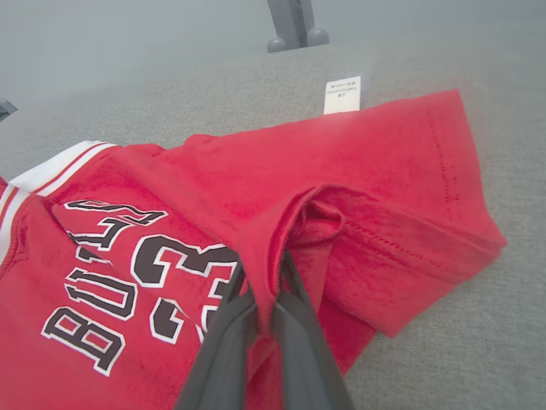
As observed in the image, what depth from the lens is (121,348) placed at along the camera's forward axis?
0.161 metres

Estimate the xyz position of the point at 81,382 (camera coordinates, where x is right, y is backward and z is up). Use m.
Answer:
(-0.105, -0.149, -0.097)

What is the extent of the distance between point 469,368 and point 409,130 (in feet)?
0.404

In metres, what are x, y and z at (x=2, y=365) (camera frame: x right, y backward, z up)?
(-0.177, -0.172, -0.104)

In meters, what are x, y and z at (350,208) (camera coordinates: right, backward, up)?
(0.038, -0.147, -0.002)

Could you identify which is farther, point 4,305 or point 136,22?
point 136,22

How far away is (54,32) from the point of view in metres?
0.683

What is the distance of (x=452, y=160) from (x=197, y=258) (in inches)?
5.90

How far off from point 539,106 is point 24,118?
0.615 metres

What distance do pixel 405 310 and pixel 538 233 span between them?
0.077 m

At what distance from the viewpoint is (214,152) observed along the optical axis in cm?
22.8

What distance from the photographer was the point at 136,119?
12.68 inches

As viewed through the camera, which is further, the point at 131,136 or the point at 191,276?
the point at 131,136

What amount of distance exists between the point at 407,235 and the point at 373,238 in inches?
0.60

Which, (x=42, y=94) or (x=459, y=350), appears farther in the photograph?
(x=42, y=94)

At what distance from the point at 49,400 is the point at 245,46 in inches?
24.98

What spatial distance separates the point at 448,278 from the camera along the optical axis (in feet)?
0.447

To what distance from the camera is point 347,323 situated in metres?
0.138

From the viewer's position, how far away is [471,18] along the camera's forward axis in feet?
1.584

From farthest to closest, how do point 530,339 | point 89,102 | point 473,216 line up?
point 89,102 → point 473,216 → point 530,339

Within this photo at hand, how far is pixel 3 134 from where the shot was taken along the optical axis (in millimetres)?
438

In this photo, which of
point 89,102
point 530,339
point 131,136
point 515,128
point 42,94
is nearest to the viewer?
point 530,339

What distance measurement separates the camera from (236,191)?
0.203 meters
